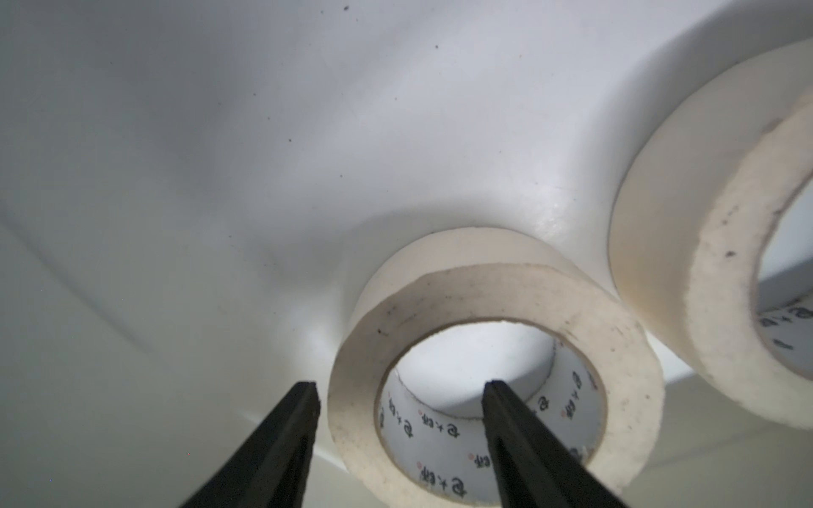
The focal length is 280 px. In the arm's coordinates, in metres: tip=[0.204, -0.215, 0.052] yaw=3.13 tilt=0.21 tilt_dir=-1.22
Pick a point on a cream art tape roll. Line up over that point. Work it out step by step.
Cream art tape roll: pixel (472, 276)
Going straight down, the gripper lands at: (406, 329)
Error right in the image ≈ 0.022 m
Error up in the image ≈ 0.042 m
Image right, in the arm's axes = (cos(yaw), sin(yaw)) = (cos(3.13), sin(3.13)) = (-1.000, 0.012)
Image up, in the arm's axes = (-sin(yaw), cos(yaw)) = (-0.012, -1.000)
Move = error right × image right + error up × image up = 0.022 × (-1.000, 0.012) + 0.042 × (-0.012, -1.000) = (-0.023, -0.042) m
Goal = tip + move = (0.204, -0.215) + (-0.023, -0.042) = (0.181, -0.257) m
Distance to move = √((-0.023)² + (-0.042)²) = 0.048 m
Already lined up (within 0.02 m)? 0.048 ≥ 0.02, so no
